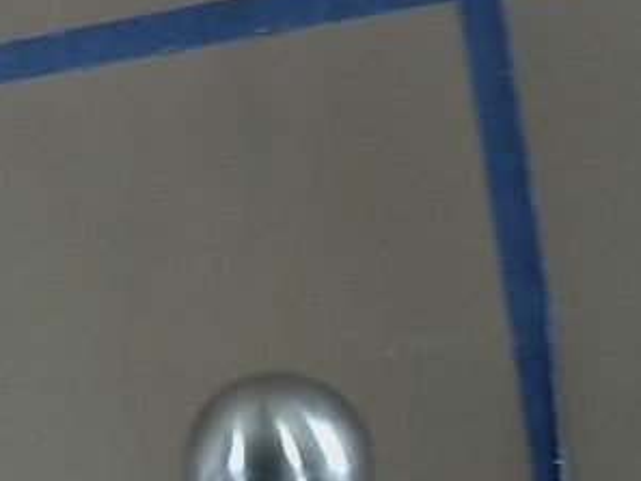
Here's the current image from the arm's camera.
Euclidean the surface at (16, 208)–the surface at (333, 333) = 3.3 inches
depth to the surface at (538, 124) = 9.1 inches
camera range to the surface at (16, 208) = 9.6 inches
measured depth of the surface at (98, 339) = 9.7 inches
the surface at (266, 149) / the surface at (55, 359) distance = 3.0 inches
